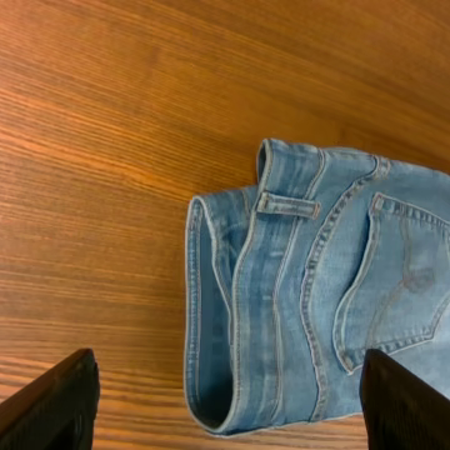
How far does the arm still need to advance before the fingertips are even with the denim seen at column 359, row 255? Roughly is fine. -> The denim seen at column 359, row 255: 21 cm.
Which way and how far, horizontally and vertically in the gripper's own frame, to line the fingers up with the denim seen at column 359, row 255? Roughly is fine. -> Shift 10 cm right and 9 cm down.
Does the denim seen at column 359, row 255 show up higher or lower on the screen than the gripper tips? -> In the shot, the denim seen at column 359, row 255 appears higher than the gripper tips.
